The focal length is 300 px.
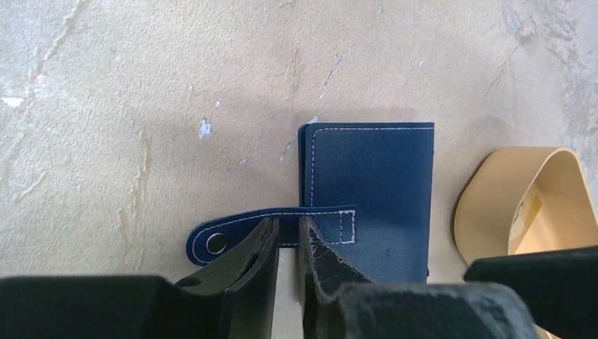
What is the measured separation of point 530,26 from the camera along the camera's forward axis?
0.790 ft

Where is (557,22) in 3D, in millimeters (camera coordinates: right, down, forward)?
(219, -129, 258)

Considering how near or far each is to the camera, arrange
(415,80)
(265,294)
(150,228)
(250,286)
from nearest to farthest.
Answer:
1. (250,286)
2. (265,294)
3. (150,228)
4. (415,80)

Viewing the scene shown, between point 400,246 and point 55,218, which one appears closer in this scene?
point 55,218

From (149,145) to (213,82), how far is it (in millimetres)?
38

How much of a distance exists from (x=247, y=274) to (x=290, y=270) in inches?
3.51

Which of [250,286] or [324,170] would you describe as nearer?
[250,286]

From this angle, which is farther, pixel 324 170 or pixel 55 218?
pixel 324 170

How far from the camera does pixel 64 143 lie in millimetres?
110

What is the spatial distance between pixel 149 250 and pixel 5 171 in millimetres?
56

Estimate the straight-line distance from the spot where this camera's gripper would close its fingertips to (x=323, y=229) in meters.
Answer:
0.019

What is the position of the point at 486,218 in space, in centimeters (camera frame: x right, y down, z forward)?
(11.9, 3.0, 19.5)

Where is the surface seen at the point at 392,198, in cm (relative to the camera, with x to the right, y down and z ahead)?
(4.7, 1.4, 16.2)

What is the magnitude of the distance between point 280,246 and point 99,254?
7.7cm

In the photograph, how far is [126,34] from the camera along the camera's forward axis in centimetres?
11.5

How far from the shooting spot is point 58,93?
0.108m

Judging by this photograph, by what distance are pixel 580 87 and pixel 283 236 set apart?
33.4cm

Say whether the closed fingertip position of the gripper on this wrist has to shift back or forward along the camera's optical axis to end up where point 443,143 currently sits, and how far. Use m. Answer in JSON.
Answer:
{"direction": "forward", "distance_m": 0.060}

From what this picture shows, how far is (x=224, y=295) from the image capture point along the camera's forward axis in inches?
2.15

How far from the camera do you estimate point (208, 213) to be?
0.138 metres

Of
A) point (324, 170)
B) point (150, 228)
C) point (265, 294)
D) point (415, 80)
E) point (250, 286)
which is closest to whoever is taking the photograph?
point (250, 286)

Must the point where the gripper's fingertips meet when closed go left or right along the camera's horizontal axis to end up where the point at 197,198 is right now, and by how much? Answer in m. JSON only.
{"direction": "left", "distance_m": 0.040}

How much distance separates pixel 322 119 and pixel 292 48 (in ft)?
0.125

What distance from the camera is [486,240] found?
0.195m

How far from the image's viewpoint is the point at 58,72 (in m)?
0.107

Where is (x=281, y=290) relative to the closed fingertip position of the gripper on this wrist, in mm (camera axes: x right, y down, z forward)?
(-4, 38, 14)

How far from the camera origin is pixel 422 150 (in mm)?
163
